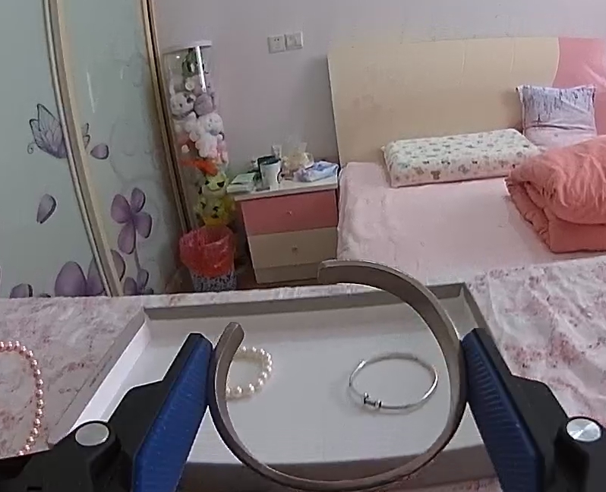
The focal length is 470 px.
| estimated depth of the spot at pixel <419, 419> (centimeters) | 31 |
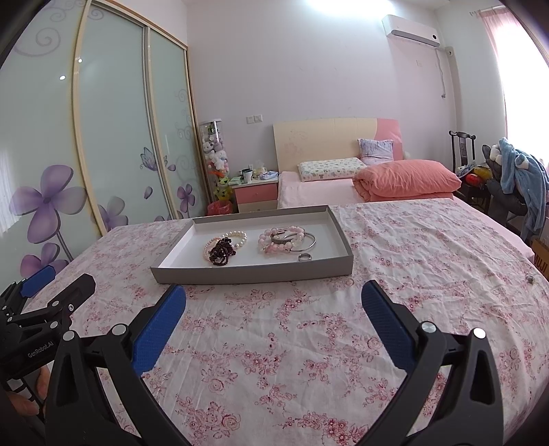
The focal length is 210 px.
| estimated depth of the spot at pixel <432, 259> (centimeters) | 28 |
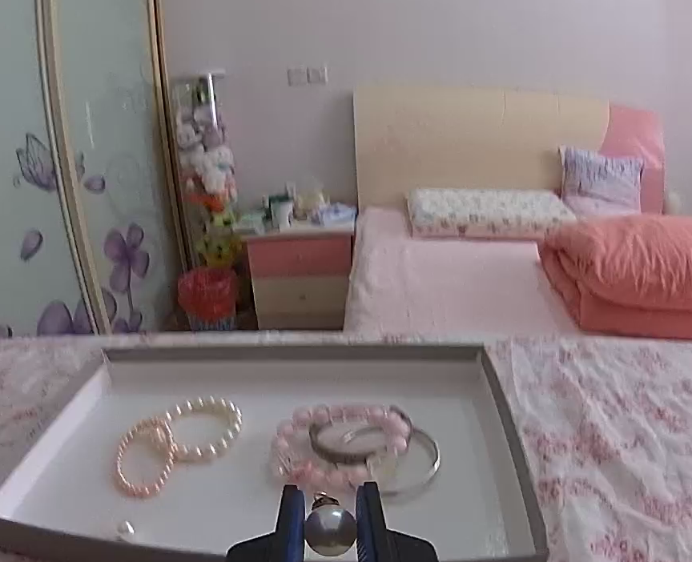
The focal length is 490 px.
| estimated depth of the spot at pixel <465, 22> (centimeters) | 199 |
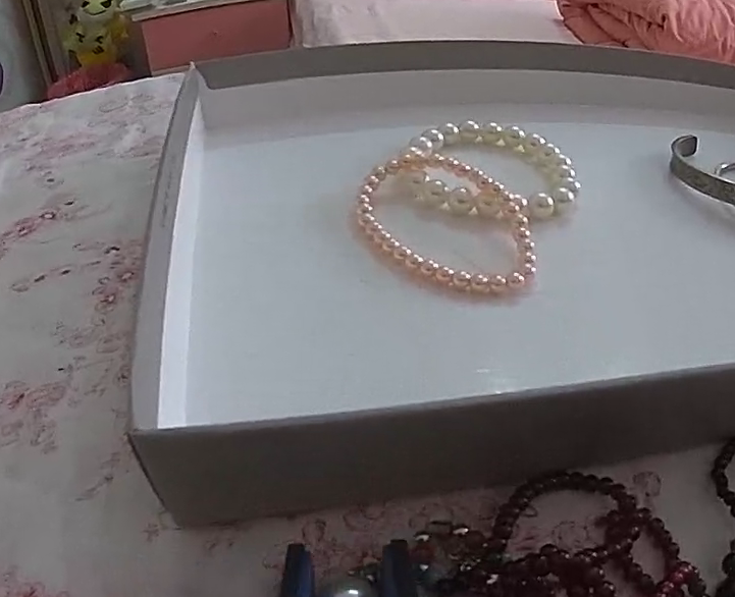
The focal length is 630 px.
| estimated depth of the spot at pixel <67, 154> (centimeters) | 28 |
